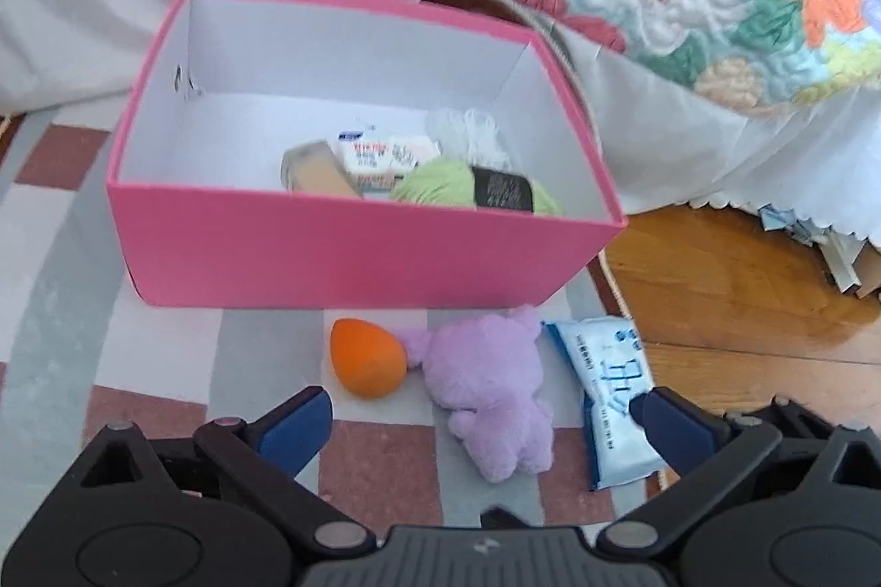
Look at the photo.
For the pink box @ 252,69 to end up horizontally centred in the image, which way sideways does it need to move?
[a] right [b] left
Answer:
[a] right
With the pink box @ 252,69 as the goal, is the required motion of the purple plush toy to the left or to the right in the image?
[a] right [b] left
Answer:
[b] left
Which vertical direction in the image is the green yarn ball from the pink box @ 252,69? Choose up or down.
[a] up [b] down
Answer:
[b] down
To bring the green yarn ball to the pink box @ 252,69, is the motion to the right or to the left in the image?
[a] left [b] right
Answer:
[a] left
Could you work out how the orange sponge @ 369,362 must move to reach the purple plush toy @ 479,365, in terms of the camera's left/right, up/down and forward/back?
[a] 60 mm to the right; 4 mm down; 21 mm forward [b] 60 mm to the left; 4 mm down; 21 mm forward
Answer:
[a] 60 mm to the right; 4 mm down; 21 mm forward
Is the orange sponge too wide for gripper fingers that max out at 26 mm?
[a] No [b] Yes
Answer:
[b] Yes
